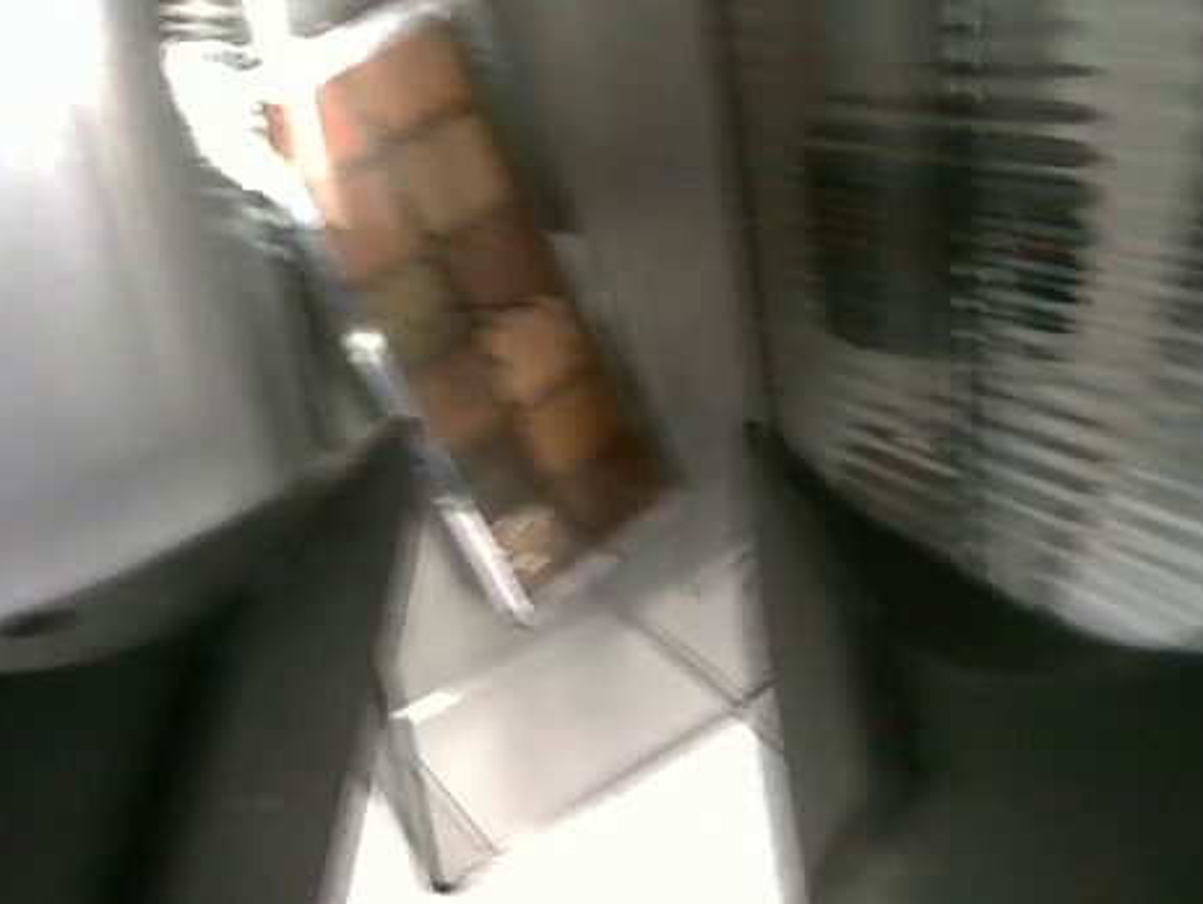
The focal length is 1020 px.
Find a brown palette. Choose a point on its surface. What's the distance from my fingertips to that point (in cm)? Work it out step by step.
Where the fingertips would meet: pixel (574, 442), depth ≈ 14.9 cm
Brown palette: pixel (436, 227), depth ≈ 21.3 cm
Forward = object depth - fingertip depth = 21.3 - 14.9 = 6.4 cm
Right of the fingertips ≈ -3.2 cm
Down from the fingertips ≈ -3.7 cm
Total distance = sqrt(forward^2 + right^2 + down^2) = sqrt(6.4^2 + (-3.2)^2 + (-3.7)^2) = 8.1 cm
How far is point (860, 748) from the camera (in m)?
0.084
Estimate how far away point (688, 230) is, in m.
0.248
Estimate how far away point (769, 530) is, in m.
0.129
